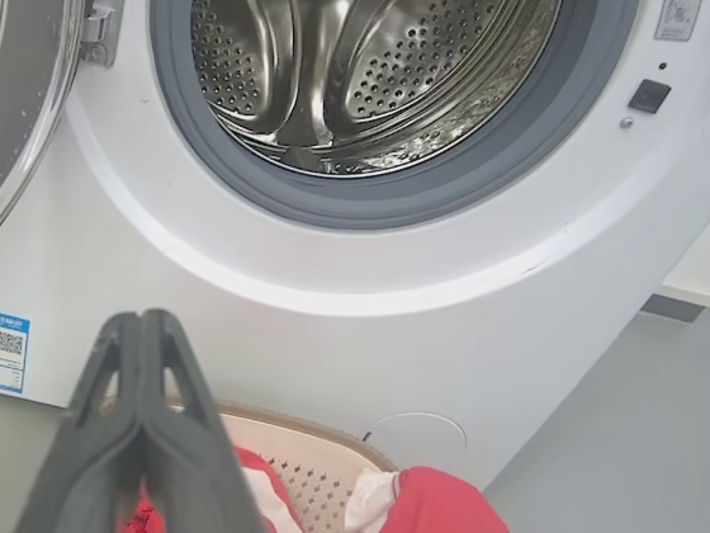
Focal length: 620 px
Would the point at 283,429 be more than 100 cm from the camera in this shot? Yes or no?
no
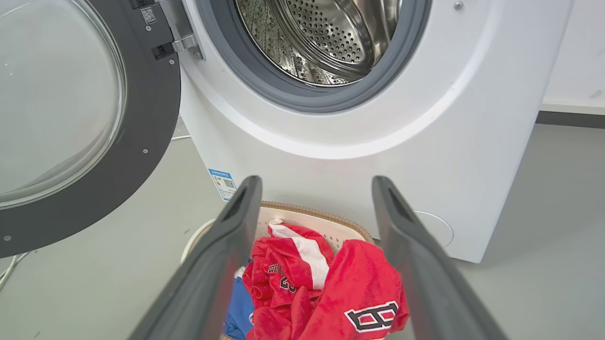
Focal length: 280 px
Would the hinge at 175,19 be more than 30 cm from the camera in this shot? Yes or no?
yes
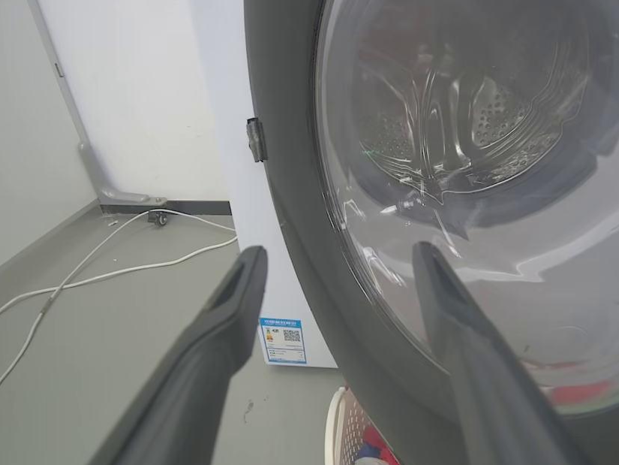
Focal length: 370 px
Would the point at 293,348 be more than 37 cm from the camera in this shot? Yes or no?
yes
